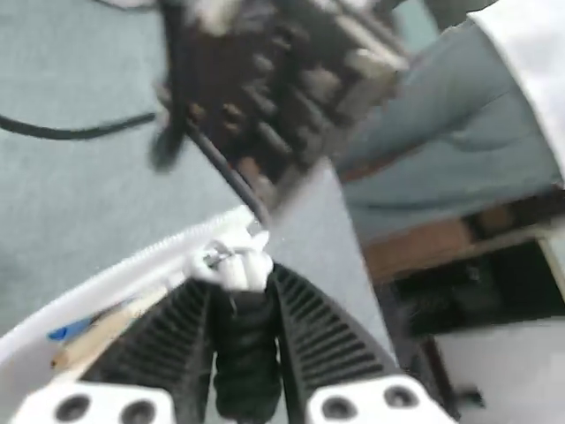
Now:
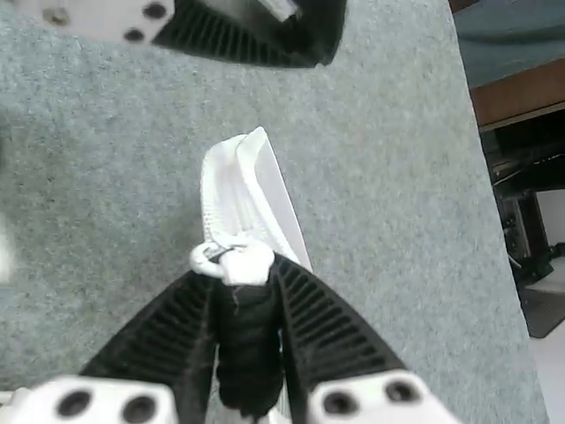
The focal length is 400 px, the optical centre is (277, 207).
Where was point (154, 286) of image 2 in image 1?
hidden
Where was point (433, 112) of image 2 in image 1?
[332, 261]
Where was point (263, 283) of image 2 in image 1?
moved
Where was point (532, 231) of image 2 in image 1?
[437, 375]
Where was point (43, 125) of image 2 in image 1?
out of view
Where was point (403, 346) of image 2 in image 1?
out of view
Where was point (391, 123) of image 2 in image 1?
[299, 268]
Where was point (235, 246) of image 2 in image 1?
moved
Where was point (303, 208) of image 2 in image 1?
hidden
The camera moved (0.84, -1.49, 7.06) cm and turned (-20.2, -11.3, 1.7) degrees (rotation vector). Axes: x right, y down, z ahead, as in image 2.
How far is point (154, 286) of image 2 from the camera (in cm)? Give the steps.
In image 1: hidden, so can't triangulate
Estimated depth ≈ 30.4 cm
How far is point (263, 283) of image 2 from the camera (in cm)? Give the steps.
In image 1: it moved, so can't triangulate
Estimated depth ≈ 11.3 cm
